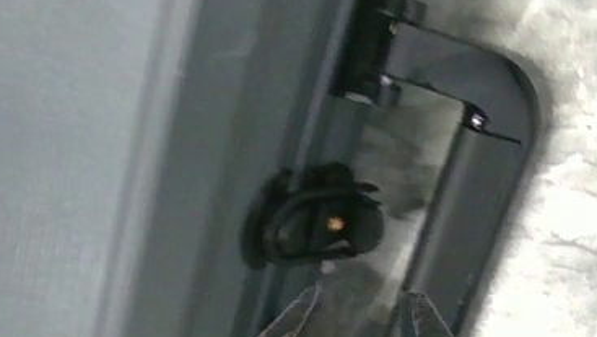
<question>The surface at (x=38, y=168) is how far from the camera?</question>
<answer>21.1 cm.</answer>
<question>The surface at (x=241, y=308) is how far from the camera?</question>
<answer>22.8 cm.</answer>
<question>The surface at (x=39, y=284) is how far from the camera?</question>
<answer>21.7 cm.</answer>
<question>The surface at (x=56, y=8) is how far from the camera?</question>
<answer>20.0 cm.</answer>
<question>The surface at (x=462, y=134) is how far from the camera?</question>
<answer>22.8 cm.</answer>
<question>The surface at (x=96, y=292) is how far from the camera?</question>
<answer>20.5 cm.</answer>
